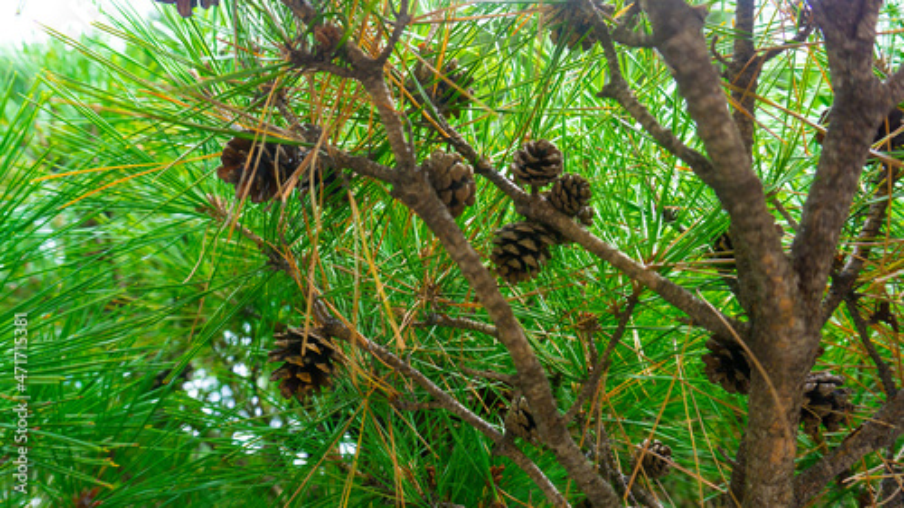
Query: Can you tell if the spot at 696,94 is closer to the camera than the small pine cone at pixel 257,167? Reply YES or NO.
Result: YES
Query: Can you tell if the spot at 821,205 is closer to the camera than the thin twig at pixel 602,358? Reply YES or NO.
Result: YES
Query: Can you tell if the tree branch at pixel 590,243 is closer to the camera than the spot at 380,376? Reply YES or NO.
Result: YES
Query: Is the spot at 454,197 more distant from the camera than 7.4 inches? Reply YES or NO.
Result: YES
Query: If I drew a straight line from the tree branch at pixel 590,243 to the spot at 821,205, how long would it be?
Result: approx. 5.1 inches
